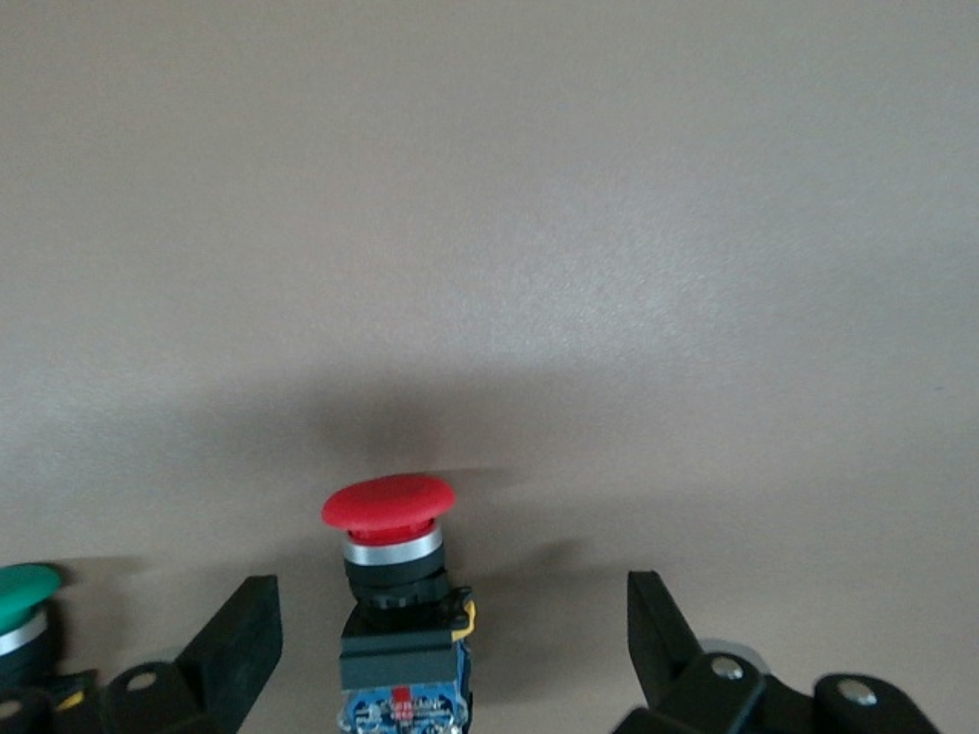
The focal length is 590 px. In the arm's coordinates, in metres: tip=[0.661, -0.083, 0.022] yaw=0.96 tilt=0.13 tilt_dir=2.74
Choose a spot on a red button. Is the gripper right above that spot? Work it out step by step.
Red button: at (393, 591)
Going straight down, the gripper lands at: (462, 550)
Gap right in the image: about -0.018 m
Gap up in the image: about -0.005 m
Image right, in the arm's axes = (cos(yaw), sin(yaw)) = (cos(0.96), sin(0.96)) = (0.574, 0.819)
Image up, in the arm's axes = (-sin(yaw), cos(yaw)) = (-0.819, 0.574)
Move = gap right * image right + gap up * image up = -0.018 * (0.574, 0.819) + (-0.005) * (-0.819, 0.574) = (-0.006, -0.018) m
Goal = tip + move = (0.661, -0.083) + (-0.006, -0.018) = (0.655, -0.101) m
Distance to move = sqrt((-0.006)^2 + (-0.018)^2) = 0.019 m
Lined up (within 0.02 m)? 0.019 < 0.02, so yes
